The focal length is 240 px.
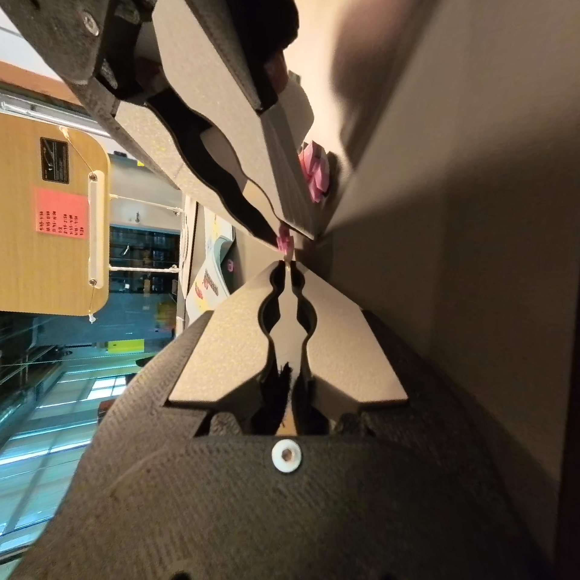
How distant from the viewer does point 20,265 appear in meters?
0.448

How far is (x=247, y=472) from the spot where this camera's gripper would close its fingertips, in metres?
0.117

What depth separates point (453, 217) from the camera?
7.8cm

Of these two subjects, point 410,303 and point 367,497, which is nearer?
point 367,497

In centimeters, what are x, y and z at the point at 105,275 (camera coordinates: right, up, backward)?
(-36.2, 2.9, -47.7)

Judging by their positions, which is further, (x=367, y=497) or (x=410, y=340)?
(x=410, y=340)

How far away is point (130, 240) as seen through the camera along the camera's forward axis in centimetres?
423.2

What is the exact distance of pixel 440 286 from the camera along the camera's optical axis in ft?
0.264

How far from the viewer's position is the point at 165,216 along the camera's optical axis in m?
3.761

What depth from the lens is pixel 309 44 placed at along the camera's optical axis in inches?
6.03

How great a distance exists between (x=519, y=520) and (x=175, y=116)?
0.182 meters

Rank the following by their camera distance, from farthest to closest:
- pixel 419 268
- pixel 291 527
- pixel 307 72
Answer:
pixel 307 72, pixel 419 268, pixel 291 527

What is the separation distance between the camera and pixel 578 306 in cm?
5.5

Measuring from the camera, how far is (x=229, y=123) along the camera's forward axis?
9.5cm

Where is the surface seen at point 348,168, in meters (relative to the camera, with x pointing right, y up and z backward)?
(0.029, 0.060, -0.120)

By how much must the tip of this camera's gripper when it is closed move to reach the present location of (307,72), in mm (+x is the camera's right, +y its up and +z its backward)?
(11, 122, -1)

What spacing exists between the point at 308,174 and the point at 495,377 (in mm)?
119

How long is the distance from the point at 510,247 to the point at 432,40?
0.079 metres

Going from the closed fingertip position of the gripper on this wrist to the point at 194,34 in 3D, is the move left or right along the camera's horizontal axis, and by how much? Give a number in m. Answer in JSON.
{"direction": "left", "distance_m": 0.031}

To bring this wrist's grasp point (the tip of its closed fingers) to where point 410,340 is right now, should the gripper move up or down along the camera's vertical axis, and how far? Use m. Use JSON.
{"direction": "down", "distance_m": 0.034}

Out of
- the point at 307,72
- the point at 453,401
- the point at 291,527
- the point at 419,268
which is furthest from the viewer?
the point at 307,72

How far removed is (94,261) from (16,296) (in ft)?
0.522

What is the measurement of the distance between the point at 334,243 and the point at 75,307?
574mm

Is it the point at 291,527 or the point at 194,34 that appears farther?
the point at 194,34

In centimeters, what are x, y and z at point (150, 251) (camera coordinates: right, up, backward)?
(-244.6, 67.4, -426.1)

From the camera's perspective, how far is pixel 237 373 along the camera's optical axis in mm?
71
